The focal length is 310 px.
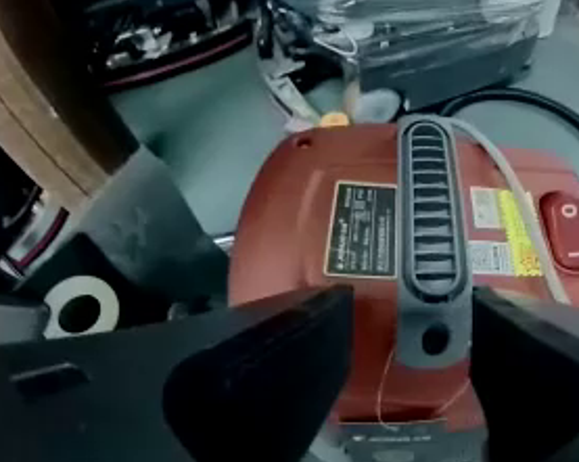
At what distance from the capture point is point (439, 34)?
19.81 inches

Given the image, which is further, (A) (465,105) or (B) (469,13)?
(A) (465,105)

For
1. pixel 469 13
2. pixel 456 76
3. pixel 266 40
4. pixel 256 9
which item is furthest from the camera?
pixel 256 9

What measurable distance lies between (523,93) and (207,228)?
0.888 metres

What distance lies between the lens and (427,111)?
70.2cm

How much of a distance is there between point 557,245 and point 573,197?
41 millimetres

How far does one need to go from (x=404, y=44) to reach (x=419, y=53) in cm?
4.4

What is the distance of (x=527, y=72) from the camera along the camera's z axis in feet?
2.200

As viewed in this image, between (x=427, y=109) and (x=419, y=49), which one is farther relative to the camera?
(x=427, y=109)

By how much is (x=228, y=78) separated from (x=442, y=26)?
26.61 inches

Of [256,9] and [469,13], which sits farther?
[256,9]

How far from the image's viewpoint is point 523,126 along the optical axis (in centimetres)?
63.6

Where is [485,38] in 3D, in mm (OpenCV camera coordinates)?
(426, -425, 524)

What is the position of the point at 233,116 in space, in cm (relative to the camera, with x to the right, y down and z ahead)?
(-16.5, -30.2, 85.8)

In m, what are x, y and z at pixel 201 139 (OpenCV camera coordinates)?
(-0.239, -0.229, 0.845)

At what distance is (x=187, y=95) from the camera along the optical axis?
37.16 inches

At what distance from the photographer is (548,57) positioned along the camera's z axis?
2.288 ft

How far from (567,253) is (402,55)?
55.1cm

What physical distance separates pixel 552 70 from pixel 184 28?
124.0 cm

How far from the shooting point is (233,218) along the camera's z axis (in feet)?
2.353

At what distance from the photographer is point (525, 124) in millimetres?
637

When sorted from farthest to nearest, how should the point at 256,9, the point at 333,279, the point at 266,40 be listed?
the point at 256,9 → the point at 266,40 → the point at 333,279

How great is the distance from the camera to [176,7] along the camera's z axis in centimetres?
85.7
